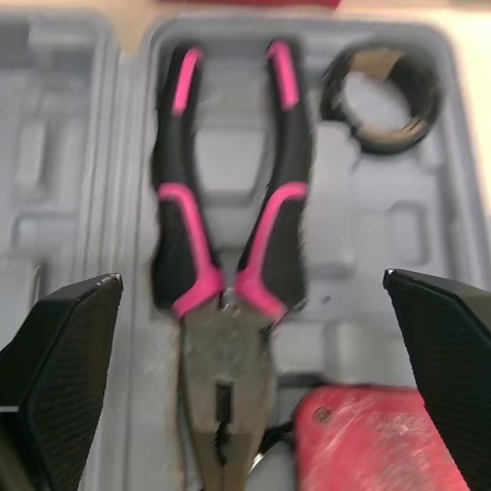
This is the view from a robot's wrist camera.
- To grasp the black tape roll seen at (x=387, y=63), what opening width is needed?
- Approximately 45 millimetres.
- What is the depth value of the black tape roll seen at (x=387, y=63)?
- Approximately 159 millimetres.
